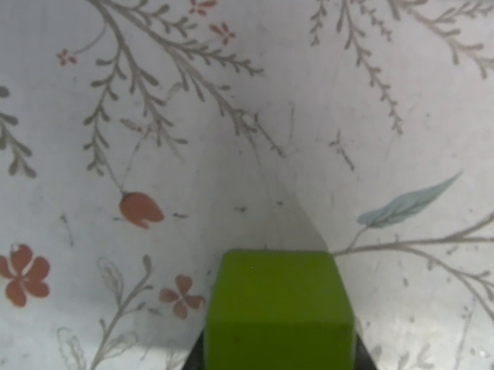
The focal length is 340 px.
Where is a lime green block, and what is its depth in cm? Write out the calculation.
Position in the image: (281, 341)
Edges: (205, 348), (354, 348)
Span in pixels = 354 − 205 = 149 px
True span ≈ 2.9 cm
Distance = focal length × true span / span in pixels = 340 × 2.9 / 149 = 6.6 cm
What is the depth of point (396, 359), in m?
0.099
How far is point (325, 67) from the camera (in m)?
0.087
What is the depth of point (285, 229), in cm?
9.4
